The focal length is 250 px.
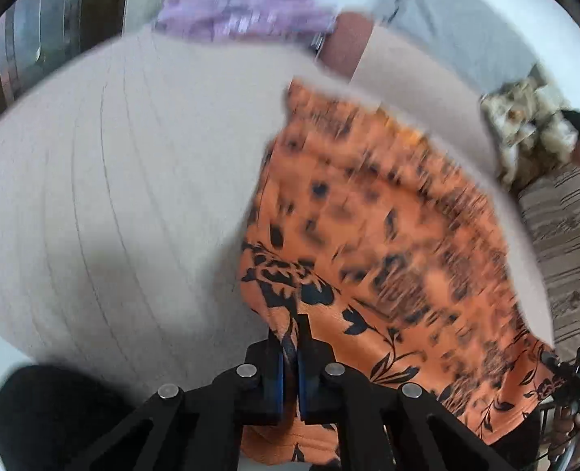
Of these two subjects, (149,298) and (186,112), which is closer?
(149,298)

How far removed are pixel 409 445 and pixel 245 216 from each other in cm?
18.3

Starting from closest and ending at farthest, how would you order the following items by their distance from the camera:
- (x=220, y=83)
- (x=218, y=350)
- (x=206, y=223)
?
(x=218, y=350), (x=206, y=223), (x=220, y=83)

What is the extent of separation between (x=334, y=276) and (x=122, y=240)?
16.3cm

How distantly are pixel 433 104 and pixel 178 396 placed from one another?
0.765 meters

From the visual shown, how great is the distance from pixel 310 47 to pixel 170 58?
0.388 m

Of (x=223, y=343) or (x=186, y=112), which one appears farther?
(x=186, y=112)

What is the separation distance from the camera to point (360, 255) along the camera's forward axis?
8.41 inches

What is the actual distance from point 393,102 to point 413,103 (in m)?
0.058

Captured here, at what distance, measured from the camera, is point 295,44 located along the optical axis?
52.1 centimetres

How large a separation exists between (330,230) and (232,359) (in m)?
0.132

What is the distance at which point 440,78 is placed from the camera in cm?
49.9

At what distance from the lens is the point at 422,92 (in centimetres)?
52.4

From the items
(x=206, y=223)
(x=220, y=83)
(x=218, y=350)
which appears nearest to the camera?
(x=218, y=350)

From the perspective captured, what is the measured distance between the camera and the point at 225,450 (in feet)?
0.142

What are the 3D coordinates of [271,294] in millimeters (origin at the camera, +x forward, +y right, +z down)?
(123, -9, 29)

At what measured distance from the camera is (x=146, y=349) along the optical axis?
0.122m

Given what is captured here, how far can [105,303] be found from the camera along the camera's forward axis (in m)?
0.125

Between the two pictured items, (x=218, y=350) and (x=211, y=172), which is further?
(x=211, y=172)

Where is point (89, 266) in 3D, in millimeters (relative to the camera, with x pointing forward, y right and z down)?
(131, -138, 19)

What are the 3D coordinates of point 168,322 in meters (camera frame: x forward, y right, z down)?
(0.136, -0.076, 0.053)

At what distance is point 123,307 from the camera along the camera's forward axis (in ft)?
0.425

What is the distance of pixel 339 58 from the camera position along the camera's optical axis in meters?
0.511
